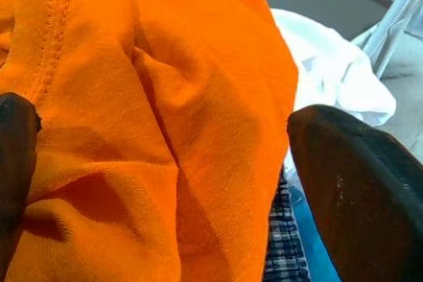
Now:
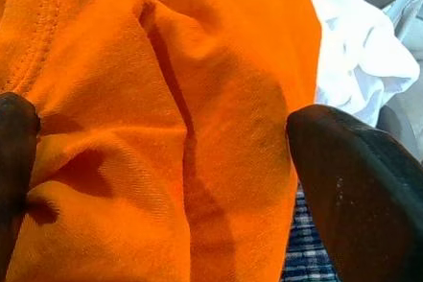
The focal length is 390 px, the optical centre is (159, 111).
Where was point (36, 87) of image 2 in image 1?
hidden
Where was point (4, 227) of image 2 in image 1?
on the gripper
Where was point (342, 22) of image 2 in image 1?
[320, 60]
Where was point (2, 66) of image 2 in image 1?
out of view
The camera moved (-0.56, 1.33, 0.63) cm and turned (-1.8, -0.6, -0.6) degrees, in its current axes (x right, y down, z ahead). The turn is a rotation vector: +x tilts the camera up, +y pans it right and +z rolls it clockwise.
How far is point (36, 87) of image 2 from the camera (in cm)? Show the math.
Match in image 1: hidden, so can't triangulate
Estimated depth ≈ 10.1 cm
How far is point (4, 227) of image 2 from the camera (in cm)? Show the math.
Match in image 1: it moves with the camera, so can't triangulate
Estimated depth ≈ 7.7 cm
